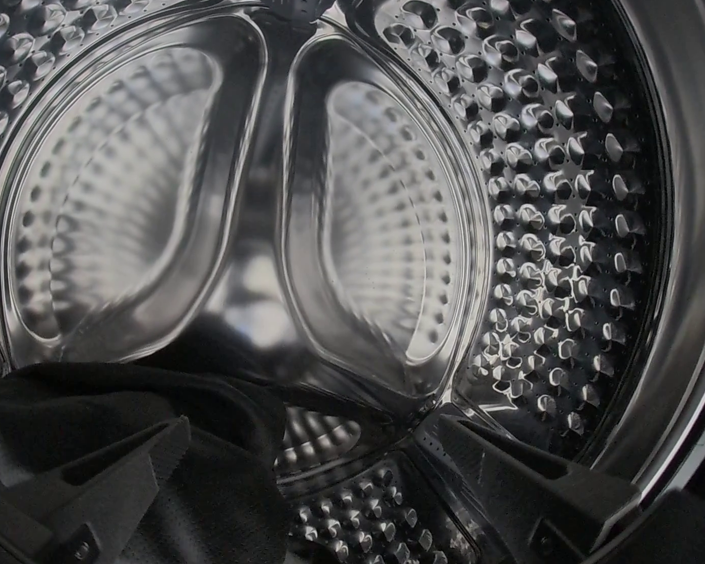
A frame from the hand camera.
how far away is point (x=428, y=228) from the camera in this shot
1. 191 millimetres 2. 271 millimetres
2
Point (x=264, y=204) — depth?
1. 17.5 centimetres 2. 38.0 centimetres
1
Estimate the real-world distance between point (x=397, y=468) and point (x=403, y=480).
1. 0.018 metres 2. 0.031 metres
1
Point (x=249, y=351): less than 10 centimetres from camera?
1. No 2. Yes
1
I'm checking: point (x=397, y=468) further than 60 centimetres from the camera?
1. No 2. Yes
1
